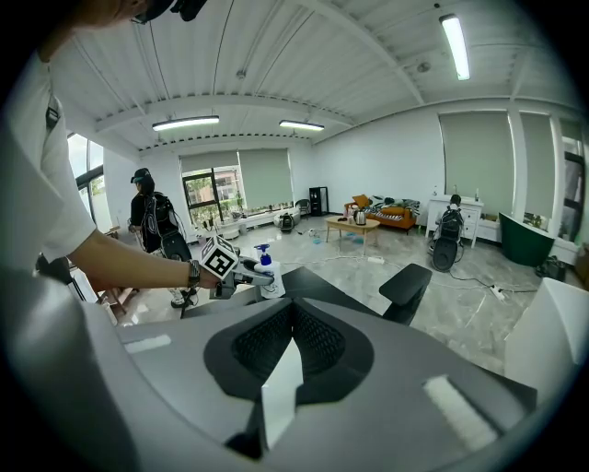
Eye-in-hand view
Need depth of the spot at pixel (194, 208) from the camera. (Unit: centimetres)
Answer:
368.7 centimetres.
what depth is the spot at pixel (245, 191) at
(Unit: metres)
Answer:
4.296 metres.
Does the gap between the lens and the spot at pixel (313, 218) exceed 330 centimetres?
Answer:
Yes.
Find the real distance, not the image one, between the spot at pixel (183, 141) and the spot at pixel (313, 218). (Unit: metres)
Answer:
4.625 metres.
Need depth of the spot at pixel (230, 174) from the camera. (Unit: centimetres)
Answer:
398.6 centimetres.
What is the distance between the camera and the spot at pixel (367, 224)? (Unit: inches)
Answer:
79.1 inches.
